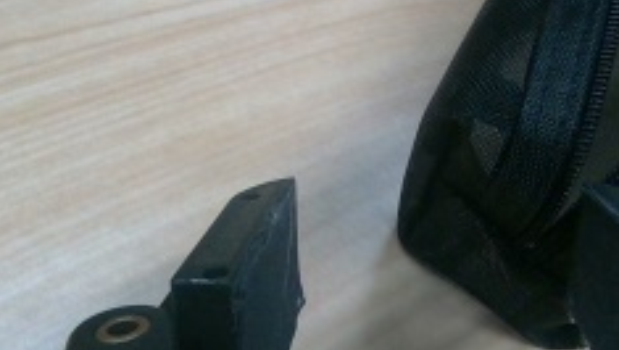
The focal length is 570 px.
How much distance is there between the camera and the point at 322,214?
151 mm

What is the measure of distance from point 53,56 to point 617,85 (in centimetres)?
17.5

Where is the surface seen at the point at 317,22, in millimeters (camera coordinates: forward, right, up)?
(187, 3, 49)

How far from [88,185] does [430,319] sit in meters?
0.09

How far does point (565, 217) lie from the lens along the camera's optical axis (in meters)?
0.09

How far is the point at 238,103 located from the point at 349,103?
0.105 feet

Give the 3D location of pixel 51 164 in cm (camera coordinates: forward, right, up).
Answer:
(15.5, -6.5, 0.2)

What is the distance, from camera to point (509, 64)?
0.306ft

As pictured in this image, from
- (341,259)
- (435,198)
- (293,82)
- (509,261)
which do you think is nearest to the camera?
(509,261)

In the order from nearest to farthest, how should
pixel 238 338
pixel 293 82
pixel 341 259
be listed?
pixel 238 338
pixel 341 259
pixel 293 82

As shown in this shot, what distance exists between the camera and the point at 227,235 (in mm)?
86

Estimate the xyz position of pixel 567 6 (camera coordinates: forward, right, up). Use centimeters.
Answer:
(8.8, 4.1, 2.7)

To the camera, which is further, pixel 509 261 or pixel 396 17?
pixel 396 17

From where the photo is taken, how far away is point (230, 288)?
7.3 cm

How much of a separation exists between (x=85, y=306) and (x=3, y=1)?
102 mm

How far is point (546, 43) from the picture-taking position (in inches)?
3.41

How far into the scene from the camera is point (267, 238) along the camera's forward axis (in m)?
0.09

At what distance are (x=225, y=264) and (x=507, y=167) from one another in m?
0.05

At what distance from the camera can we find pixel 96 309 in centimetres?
13.5

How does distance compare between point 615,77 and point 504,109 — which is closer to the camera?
point 504,109

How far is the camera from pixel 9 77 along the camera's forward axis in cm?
16.9
